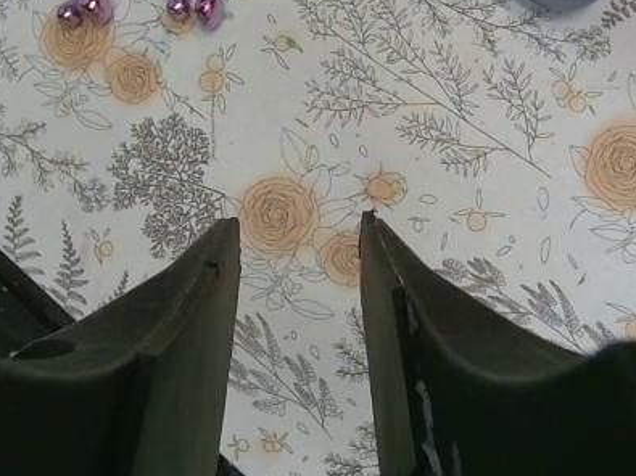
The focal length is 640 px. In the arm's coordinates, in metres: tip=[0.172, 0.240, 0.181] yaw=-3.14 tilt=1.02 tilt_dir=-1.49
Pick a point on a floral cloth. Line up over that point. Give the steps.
Floral cloth: pixel (602, 168)
Where the gripper would land: (344, 237)
Error right in the picture ≈ 0.125 m
Error up in the picture ≈ 0.034 m
Picture right, in the arm's axes = (cos(yaw), sin(yaw)) = (cos(-3.14), sin(-3.14)) = (-1.000, -0.002)
Picture up, in the arm's axes = (-sin(yaw), cos(yaw)) = (0.002, -1.000)
Move = error right * picture right + error up * picture up = 0.125 * (-1.000, -0.002) + 0.034 * (0.002, -1.000) = (-0.125, -0.034) m
Goal = tip + move = (0.172, 0.240) + (-0.125, -0.034) = (0.047, 0.206) m
Distance to move = sqrt((-0.125)^2 + (-0.034)^2) = 0.130 m
Lined up before the move (within 0.02 m)? 0.130 >= 0.02, so no
